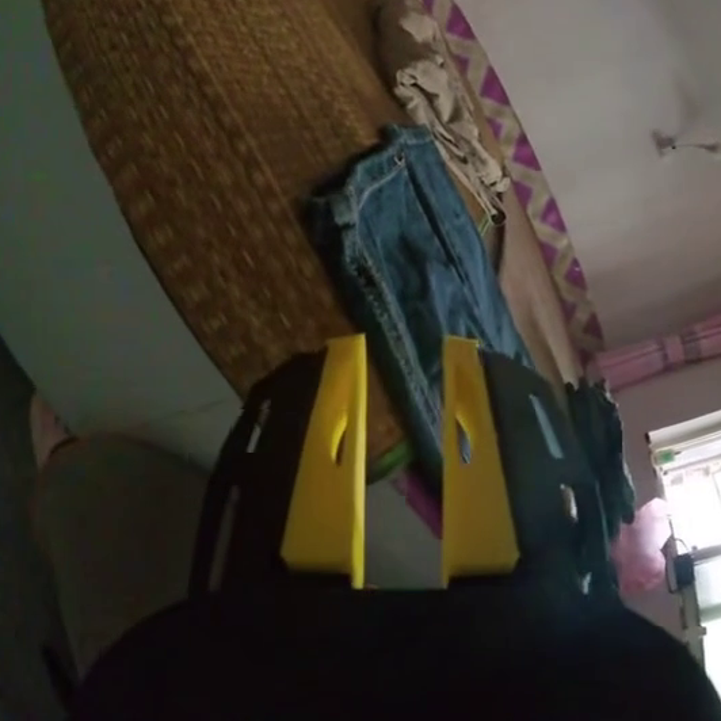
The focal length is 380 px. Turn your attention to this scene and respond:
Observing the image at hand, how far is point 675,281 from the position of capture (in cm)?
214.8

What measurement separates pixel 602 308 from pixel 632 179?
3.312 feet

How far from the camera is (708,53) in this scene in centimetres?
115.7

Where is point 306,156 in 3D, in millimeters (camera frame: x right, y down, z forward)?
(-51, -176, 306)

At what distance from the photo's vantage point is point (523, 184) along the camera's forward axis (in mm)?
2197

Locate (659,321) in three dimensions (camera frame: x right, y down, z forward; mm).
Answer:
(2315, -271, 2379)

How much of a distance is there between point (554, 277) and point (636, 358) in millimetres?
868

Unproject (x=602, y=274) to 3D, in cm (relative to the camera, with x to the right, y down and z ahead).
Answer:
(175.0, -61.5, 236.9)

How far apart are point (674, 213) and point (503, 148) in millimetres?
1285

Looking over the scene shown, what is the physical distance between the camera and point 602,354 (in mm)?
2479

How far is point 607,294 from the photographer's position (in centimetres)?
244.0

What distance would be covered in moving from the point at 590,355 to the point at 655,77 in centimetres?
208.2

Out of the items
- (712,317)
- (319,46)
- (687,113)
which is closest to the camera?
(319,46)

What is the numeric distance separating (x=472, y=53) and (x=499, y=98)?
32.9 cm

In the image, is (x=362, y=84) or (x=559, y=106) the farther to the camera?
(x=559, y=106)

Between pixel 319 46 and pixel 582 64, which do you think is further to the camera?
pixel 582 64

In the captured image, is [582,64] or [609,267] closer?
[582,64]

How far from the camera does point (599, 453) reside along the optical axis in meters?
1.062

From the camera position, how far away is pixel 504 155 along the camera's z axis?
6.923 feet

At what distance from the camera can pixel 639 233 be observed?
82.03 inches

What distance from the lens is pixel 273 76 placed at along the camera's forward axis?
29.0cm

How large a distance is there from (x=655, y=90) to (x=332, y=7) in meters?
2.341

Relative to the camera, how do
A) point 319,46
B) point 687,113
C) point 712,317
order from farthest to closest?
1. point 712,317
2. point 687,113
3. point 319,46
